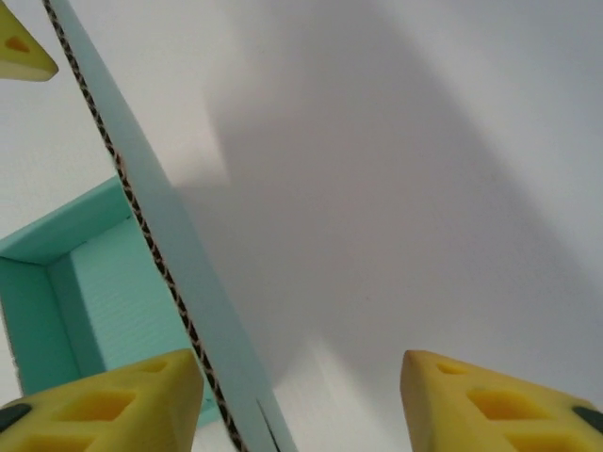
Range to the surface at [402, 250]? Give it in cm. around 22.8 centimeters
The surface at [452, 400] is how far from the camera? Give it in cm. around 6.8 centimeters
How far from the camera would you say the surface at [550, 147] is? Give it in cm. around 23.7 centimeters
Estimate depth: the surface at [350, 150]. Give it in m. around 0.252 meters
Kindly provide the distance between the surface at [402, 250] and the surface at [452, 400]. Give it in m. around 0.164 meters
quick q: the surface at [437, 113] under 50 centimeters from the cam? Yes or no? yes
